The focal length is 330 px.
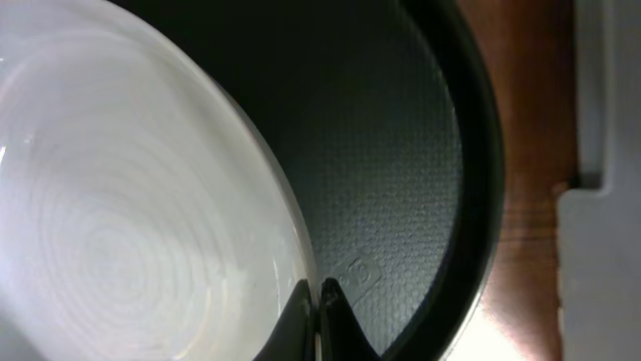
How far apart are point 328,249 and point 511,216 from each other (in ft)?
0.45

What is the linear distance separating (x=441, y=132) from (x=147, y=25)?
19.1 centimetres

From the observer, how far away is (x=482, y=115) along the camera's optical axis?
0.682ft

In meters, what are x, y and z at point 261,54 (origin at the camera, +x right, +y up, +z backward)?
(-0.036, 0.076, -0.195)

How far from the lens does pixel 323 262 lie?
212mm

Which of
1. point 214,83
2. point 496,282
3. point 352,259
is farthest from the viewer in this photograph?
point 496,282

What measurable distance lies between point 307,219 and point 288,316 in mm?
138

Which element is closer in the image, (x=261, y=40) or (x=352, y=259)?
(x=261, y=40)

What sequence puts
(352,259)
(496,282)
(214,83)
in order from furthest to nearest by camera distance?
(496,282)
(352,259)
(214,83)

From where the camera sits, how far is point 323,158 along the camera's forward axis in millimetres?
206

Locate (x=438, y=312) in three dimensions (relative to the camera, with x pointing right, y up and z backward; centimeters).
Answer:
(7.9, -9.0, -22.1)

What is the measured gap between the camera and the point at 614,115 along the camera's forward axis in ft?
0.65

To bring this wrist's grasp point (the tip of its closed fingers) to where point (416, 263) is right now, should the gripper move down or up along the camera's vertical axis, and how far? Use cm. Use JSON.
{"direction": "down", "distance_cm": 2.3}

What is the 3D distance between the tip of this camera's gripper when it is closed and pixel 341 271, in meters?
0.12

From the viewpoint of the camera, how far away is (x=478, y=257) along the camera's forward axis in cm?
21.7

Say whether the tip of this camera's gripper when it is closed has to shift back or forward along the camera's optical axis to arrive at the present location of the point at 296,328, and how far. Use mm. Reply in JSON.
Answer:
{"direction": "back", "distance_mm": 30}

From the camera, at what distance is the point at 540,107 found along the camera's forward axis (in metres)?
0.23

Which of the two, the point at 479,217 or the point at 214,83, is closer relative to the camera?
the point at 214,83

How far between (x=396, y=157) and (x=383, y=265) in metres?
0.07

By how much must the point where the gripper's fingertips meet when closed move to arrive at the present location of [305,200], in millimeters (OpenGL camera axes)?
(-9, 21, -112)

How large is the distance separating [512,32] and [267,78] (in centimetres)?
17.0

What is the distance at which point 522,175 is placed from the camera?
0.761 feet

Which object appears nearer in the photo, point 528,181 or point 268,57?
point 268,57

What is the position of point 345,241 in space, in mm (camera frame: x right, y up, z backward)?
(15, -39, -212)

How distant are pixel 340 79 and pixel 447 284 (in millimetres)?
155

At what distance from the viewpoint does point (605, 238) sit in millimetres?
209

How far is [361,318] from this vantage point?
0.718ft
